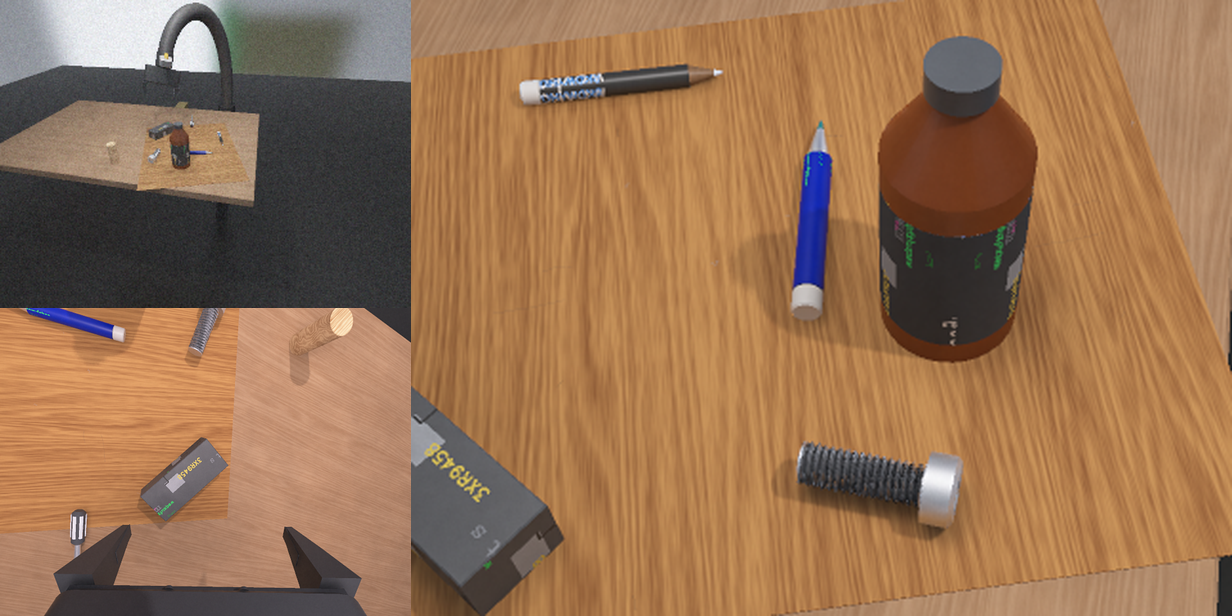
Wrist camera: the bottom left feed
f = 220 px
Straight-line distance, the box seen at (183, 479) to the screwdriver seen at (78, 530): 14.7 cm.
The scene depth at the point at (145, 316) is 26.7 cm.
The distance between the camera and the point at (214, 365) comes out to 29.6 cm.
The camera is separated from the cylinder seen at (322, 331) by 25.7 cm.
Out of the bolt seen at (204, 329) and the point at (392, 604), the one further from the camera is the point at (392, 604).
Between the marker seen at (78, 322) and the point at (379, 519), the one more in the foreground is the marker seen at (78, 322).
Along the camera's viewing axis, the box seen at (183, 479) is 27.7 cm out.
